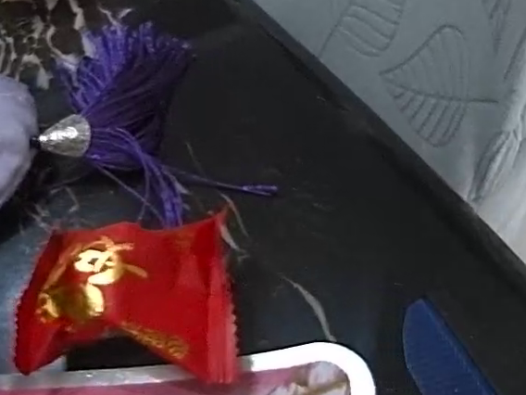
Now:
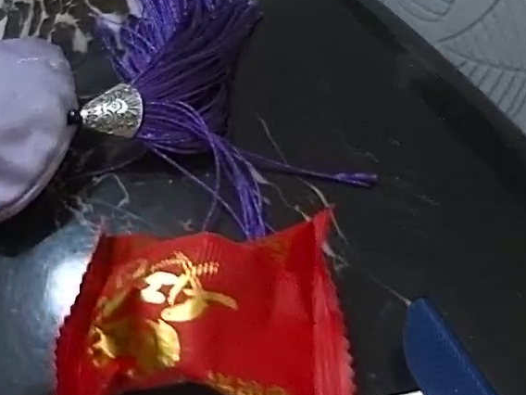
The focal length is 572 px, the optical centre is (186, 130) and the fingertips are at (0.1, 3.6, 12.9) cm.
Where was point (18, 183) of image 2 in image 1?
out of view
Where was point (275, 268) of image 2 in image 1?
[180, 251]
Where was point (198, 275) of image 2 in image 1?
[117, 251]
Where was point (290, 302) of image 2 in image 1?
[191, 277]
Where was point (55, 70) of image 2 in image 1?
[21, 103]
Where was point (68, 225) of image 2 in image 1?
[29, 227]
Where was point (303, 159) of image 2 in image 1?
[218, 174]
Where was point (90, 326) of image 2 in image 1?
[39, 294]
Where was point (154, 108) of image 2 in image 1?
[99, 134]
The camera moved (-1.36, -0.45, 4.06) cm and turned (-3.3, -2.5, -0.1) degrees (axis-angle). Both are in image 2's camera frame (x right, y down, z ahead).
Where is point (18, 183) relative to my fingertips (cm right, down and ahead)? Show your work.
Match in image 1: out of view, so can't triangulate
Depth ≈ 15.6 cm
Right of the camera = (x - centre x) · depth / focal length = (18 - 186) · 15.6 / 572 = -4.6 cm
Down from the camera = (y - centre y) · depth / focal length = (183 - 130) · 15.6 / 572 = 1.4 cm
From the fingertips = (right, down, depth) - fingertips = (-4.6, 1.4, 15.6) - (0.1, 3.6, 12.9) = (-4.7, -2.2, 2.7) cm
Would the fingertips close on that exact spot? no
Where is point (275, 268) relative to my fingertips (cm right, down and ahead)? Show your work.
Match in image 1: (180, 251)
Lens distortion: small
Corrected for the turn = (180, 251) rotated by (3.3, 2.5, 0.1) degrees = (205, 217)
Disparity in x = 205 - 275 = -70 px
Pixels from centre = 205 - 186 = 19 px
Depth = (focal length · move right - pixels from centre · move ahead) / disparity = (572 · (-1.36) - 19 · 4.06) / (-70) = (-777.92 - 77.14) / (-70) = -855.06 / (-70) = 12.2 cm
Right of the camera = (x - centre x) · depth / focal length = (275 - 186) · 12.2 / 572 = 1.9 cm
Down from the camera = (y - centre y) · depth / focal length = (268 - 130) · 12.2 / 572 = 2.9 cm
From the fingertips = (right, down, depth) - fingertips = (1.9, 2.9, 12.2) - (0.1, 3.6, 12.9) = (1.8, -0.7, -0.7) cm
Would the fingertips close on that exact spot? yes
